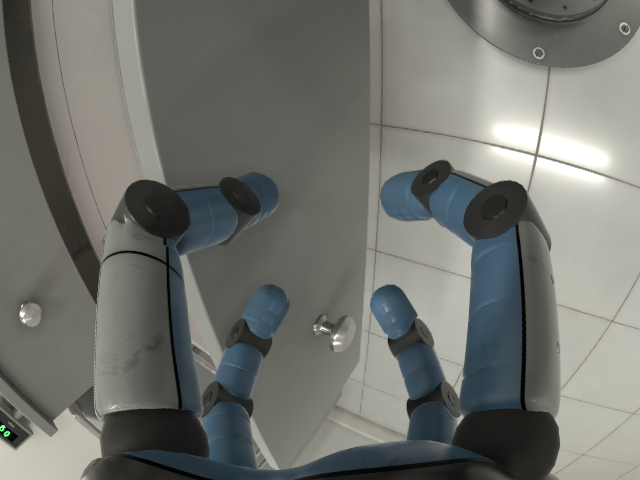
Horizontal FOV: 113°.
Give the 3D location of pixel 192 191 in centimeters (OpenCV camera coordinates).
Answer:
(-3.4, -1.3, 8.2)

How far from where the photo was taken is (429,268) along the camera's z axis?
94.9 centimetres

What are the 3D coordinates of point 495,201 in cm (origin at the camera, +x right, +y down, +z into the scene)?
(4.0, -0.9, 6.7)

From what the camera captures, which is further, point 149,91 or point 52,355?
point 52,355

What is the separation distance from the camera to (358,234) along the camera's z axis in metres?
0.312

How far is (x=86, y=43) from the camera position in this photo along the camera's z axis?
0.314 meters

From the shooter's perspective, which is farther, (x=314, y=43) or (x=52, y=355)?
(x=52, y=355)

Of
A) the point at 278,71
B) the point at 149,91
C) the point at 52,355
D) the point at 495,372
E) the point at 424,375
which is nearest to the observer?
the point at 495,372

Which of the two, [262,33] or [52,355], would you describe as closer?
[262,33]

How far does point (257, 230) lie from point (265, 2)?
122 millimetres

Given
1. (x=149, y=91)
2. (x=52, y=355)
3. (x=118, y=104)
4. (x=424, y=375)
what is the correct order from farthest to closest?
(x=118, y=104)
(x=52, y=355)
(x=424, y=375)
(x=149, y=91)

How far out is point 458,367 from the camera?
3.562ft

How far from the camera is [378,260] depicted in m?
1.042

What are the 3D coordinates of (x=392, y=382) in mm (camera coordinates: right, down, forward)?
(328, 645, 1345)

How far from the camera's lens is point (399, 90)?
2.394 feet

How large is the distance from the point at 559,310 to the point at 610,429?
0.773 meters

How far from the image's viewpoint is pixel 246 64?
0.134 m

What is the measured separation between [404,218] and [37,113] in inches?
32.93

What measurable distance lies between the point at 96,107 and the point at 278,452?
0.511 meters

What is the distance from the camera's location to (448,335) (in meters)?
1.037

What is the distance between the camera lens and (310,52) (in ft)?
0.561

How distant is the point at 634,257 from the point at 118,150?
3.794ft

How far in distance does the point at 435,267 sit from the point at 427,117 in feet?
1.459
